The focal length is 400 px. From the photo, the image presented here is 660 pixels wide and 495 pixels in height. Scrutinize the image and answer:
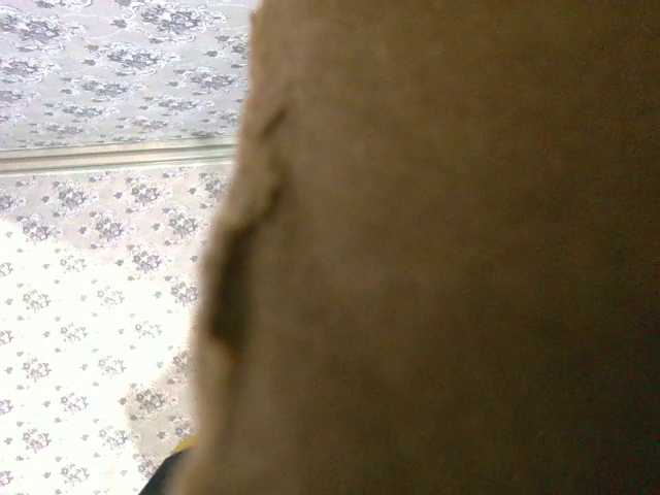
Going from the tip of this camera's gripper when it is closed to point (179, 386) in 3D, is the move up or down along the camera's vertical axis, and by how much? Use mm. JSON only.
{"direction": "down", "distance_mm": 195}

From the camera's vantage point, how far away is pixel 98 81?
46.1cm

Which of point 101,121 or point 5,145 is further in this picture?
point 5,145

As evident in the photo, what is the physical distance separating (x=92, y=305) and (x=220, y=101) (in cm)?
41.9

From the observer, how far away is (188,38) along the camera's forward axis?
1.276 ft

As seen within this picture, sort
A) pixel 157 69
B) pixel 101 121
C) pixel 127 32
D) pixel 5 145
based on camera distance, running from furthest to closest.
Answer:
pixel 5 145 > pixel 101 121 > pixel 157 69 > pixel 127 32

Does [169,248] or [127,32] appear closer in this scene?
[127,32]

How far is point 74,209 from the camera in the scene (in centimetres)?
69.0

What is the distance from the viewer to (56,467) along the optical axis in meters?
0.665

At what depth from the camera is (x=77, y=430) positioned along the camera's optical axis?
2.190 feet

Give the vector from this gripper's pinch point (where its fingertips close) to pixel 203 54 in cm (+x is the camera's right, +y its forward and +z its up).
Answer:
(-13.4, 32.3, 23.8)

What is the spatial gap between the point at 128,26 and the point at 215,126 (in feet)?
0.821

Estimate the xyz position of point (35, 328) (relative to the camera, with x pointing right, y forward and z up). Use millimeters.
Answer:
(-505, 680, -137)

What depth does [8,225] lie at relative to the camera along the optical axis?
692mm

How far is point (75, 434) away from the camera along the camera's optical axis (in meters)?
0.667

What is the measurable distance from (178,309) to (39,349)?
24.9cm

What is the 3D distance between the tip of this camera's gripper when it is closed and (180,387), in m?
0.658

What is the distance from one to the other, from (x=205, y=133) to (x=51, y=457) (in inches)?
23.48

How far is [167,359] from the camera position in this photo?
0.671 metres

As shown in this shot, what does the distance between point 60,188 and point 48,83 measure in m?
0.290

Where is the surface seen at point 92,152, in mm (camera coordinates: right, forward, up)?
(-401, 670, 161)

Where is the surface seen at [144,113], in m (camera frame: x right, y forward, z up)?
(-0.258, 0.553, 0.186)

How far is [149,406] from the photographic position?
2.189 feet

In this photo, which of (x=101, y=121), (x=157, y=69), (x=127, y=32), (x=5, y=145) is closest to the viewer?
(x=127, y=32)

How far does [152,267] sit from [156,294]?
0.151 ft
